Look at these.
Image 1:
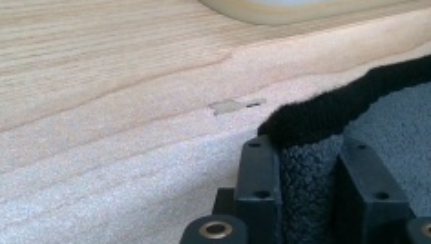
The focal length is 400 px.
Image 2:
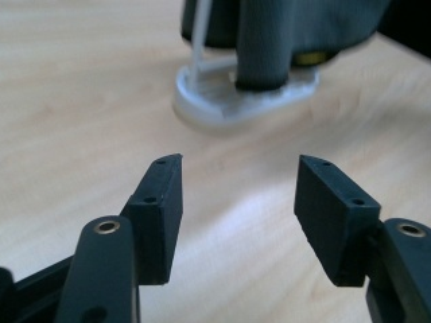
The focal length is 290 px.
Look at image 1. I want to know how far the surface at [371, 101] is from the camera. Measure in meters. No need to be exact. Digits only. 0.13
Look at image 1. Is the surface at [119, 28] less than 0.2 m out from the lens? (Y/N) Y
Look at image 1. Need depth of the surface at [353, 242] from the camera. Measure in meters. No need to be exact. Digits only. 0.07
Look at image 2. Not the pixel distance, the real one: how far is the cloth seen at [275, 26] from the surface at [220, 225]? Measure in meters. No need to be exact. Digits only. 0.13
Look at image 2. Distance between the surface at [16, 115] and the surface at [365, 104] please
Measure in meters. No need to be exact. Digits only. 0.35
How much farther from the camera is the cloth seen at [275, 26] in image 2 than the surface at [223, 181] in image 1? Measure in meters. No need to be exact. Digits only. 0.06
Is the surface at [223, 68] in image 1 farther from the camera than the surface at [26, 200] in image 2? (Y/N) N
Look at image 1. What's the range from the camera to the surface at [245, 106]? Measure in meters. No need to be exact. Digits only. 0.13
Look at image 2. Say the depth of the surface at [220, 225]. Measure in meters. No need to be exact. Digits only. 0.19
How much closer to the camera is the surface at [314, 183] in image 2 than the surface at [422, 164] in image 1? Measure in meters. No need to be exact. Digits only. 0.03
